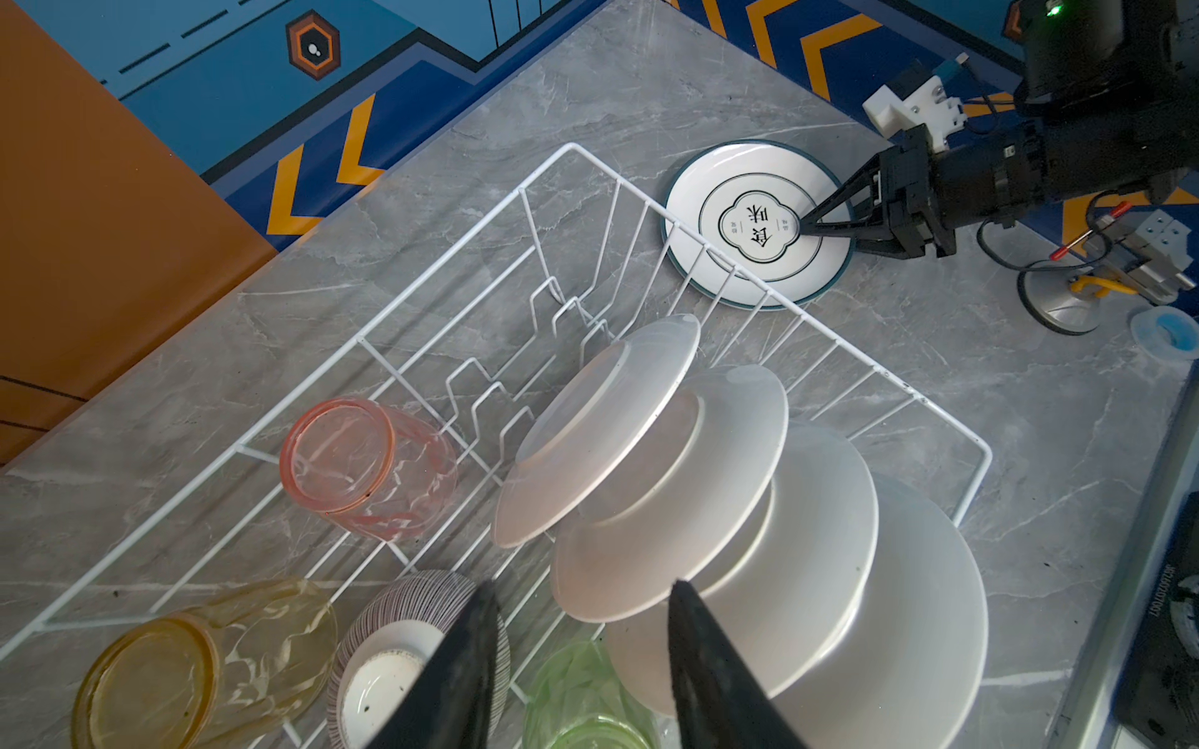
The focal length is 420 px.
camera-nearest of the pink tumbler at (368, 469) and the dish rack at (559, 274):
pink tumbler
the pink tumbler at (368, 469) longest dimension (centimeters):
11.3
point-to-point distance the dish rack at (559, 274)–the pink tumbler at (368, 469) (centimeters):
24.2
